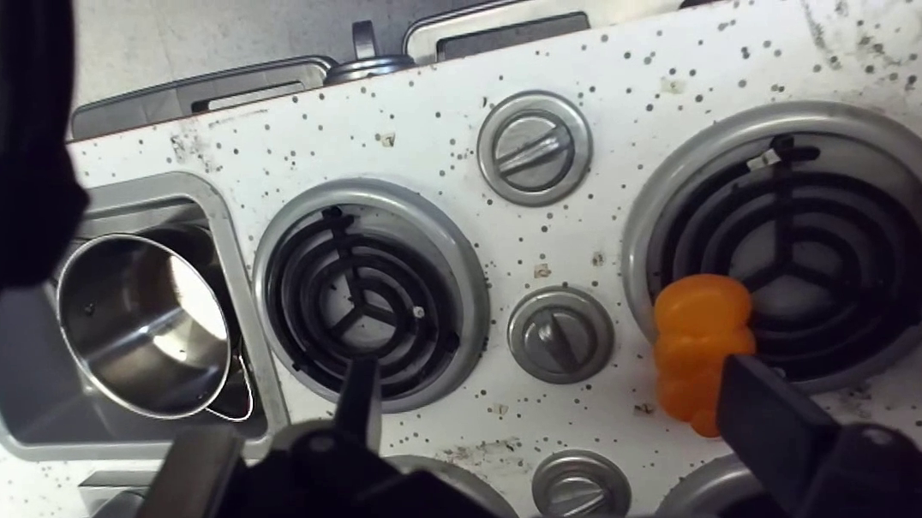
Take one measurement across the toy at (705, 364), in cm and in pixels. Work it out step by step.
Actual size: about 7.7 cm
Endpoints: (705, 274), (705, 437)
Apparent size = 437 - 274 = 163 px
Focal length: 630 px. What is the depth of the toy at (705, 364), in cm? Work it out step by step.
Depth = focal length * actual size / apparent size = 630 * 7.7 / 163 = 29.8 cm
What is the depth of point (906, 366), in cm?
30.1
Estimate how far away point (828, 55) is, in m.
0.271
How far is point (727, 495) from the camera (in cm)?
33.3
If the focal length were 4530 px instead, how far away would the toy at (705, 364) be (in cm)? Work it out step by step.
Depth = focal length * actual size / apparent size = 4530 * 7.7 / 163 = 214.0 cm
